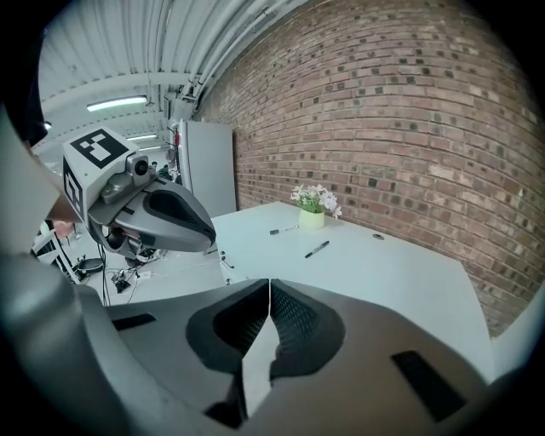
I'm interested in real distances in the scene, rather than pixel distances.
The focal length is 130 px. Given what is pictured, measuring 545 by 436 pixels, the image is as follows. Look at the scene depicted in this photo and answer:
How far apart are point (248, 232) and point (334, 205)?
1.326 ft

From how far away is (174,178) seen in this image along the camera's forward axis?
1997 millimetres

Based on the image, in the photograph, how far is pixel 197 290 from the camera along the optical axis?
1.02 metres

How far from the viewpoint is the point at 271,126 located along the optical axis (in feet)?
3.10

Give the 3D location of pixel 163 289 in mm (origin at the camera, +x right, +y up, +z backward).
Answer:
(-1044, -714, -942)

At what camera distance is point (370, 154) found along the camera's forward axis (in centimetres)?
51.0

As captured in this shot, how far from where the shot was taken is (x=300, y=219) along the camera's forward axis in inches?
25.34

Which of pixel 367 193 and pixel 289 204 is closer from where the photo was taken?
pixel 367 193

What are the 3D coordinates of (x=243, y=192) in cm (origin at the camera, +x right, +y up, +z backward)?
(-34.0, 30.2, -153.6)

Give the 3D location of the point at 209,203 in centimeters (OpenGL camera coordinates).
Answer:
(-69.5, 15.6, -138.6)

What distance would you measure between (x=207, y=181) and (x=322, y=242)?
4.245 feet

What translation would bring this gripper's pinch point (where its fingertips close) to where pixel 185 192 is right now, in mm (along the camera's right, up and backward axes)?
(-113, 87, -53)

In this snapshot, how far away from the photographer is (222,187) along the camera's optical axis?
143.5cm

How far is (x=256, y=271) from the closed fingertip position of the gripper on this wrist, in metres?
0.28

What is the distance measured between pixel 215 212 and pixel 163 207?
142.7 centimetres

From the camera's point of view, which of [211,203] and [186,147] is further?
[211,203]

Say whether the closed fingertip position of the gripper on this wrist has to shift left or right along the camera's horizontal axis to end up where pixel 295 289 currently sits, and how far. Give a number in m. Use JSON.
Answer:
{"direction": "right", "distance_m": 0.024}

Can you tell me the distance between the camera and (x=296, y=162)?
86.5 cm

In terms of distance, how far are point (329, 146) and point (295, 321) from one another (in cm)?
82.4

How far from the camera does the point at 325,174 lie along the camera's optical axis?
2.403ft

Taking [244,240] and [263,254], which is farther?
[244,240]

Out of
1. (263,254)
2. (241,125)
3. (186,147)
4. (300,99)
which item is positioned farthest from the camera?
(241,125)

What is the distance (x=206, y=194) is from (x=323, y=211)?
1.24m

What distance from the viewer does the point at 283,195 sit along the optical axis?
1047 mm

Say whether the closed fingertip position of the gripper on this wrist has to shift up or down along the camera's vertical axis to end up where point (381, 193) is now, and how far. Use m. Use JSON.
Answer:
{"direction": "up", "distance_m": 0.168}

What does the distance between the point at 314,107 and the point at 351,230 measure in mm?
762

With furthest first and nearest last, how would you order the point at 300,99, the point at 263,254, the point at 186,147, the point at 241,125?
the point at 241,125 → the point at 186,147 → the point at 300,99 → the point at 263,254
